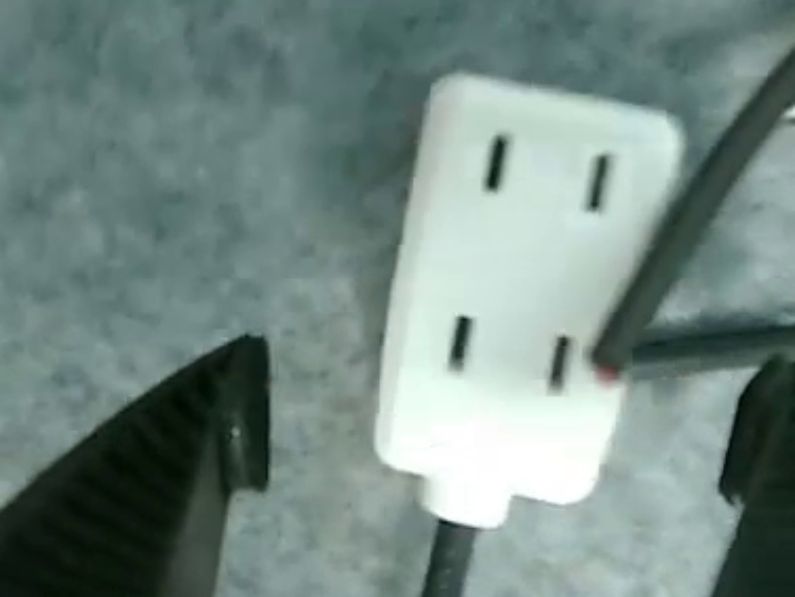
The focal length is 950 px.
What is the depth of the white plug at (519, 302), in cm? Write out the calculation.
Real size ≈ 5.7 cm
Edges: (475, 526), (562, 94)
Size in the image = √((562 - 475)² + (526 - 94)²) = 441 px
Depth = focal length · real size / size in the image = 950 · 5.7 / 441 = 12.3 cm
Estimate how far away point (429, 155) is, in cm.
11.8
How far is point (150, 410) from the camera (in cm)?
10.5
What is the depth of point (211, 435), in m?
0.105
